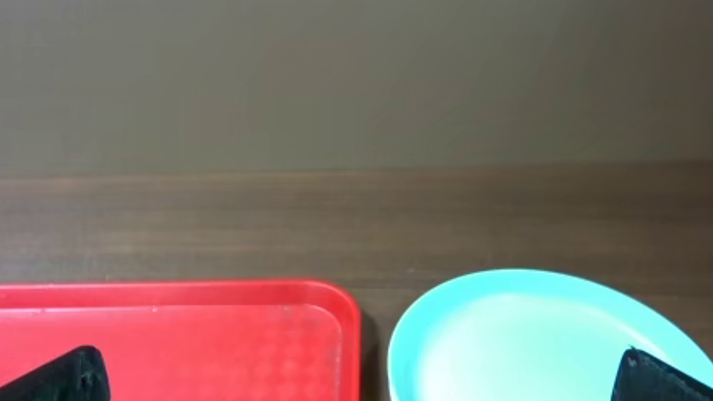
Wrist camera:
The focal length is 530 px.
Prompt: Please compare point column 572, row 361 and point column 366, row 250 and say which is nearer to the camera.
Response: point column 572, row 361

Prompt: Estimate, in the real 3D scene, the distance from point column 174, row 216 to point column 379, row 229. [cm] Number only.
Response: 21.7

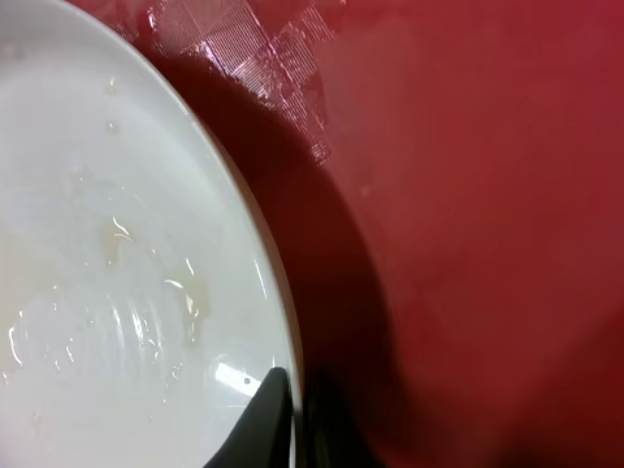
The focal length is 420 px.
Prompt: Please compare point column 453, row 68 and point column 174, row 186 and say which is nearer to the camera.
Response: point column 453, row 68

Prompt: Estimate, in the real 3D scene, the distance from point column 109, row 410 to point column 242, row 130. [cm] Number only.
Response: 9.9

